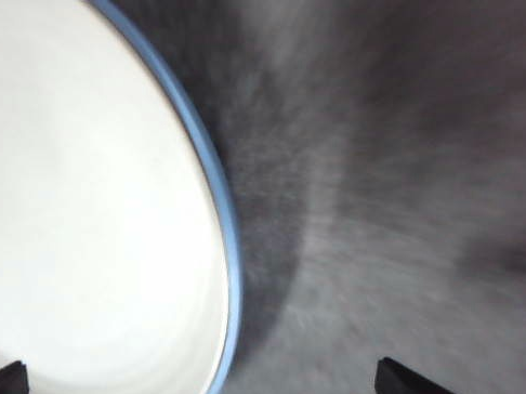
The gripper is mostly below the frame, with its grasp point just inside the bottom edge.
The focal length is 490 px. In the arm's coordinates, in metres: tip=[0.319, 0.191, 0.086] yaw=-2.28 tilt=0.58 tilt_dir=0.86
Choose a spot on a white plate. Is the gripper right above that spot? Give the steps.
White plate: at (38, 221)
Where the gripper would land: (294, 297)
Gap right in the image: about -0.108 m
Gap up in the image: about 0.012 m
Image right, in the arm's axes = (cos(yaw), sin(yaw)) = (cos(-2.28), sin(-2.28)) = (-0.651, -0.759)
Image up, in the arm's axes = (-sin(yaw), cos(yaw)) = (0.759, -0.651)
Move = gap right * image right + gap up * image up = -0.108 * (-0.651, -0.759) + 0.012 * (0.759, -0.651) = (0.079, 0.074) m
New position = tip + move = (0.319, 0.191) + (0.079, 0.074) = (0.398, 0.265) m
Distance to move = sqrt(0.079^2 + 0.074^2) = 0.108 m
Lined up (within 0.02 m)? 0.108 >= 0.02, so no
